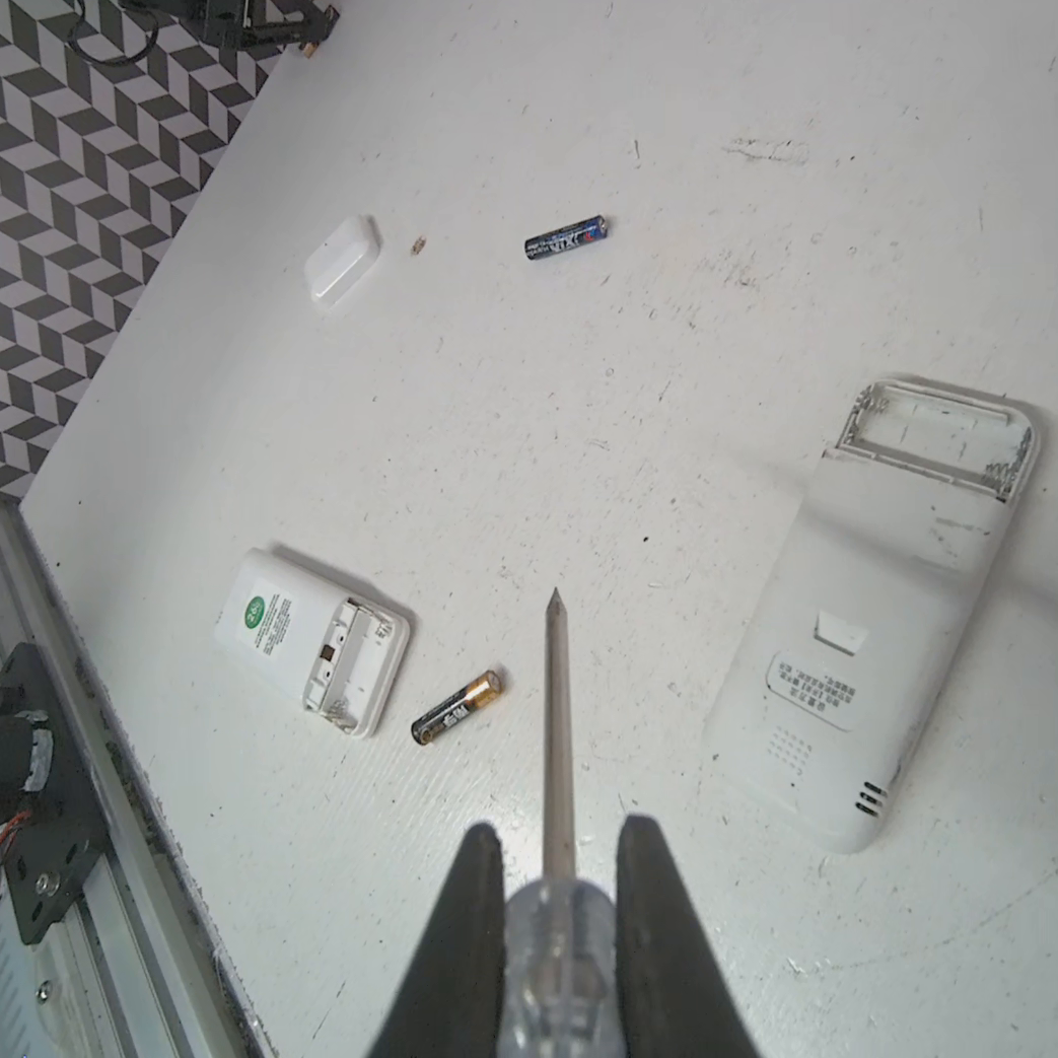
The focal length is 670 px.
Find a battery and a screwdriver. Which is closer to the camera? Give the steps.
Battery: at (487, 688), depth ~ 26.7 cm
Screwdriver: at (562, 996), depth ~ 6.3 cm
Depths: 6.3 < 26.7
Closer: screwdriver
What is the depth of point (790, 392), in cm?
24.8
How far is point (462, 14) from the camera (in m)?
0.464
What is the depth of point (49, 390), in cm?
63.9
